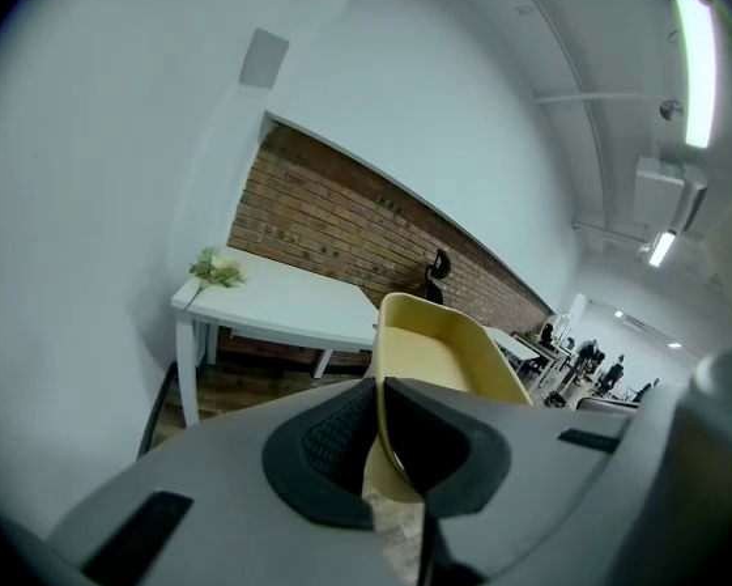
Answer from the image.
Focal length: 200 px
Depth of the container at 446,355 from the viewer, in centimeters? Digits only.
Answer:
18.8
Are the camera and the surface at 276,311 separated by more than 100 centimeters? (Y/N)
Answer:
N.
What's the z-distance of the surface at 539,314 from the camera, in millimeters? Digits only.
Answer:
3102
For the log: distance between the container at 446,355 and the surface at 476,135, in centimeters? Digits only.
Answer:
151.9
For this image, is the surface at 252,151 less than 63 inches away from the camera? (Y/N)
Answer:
Y.
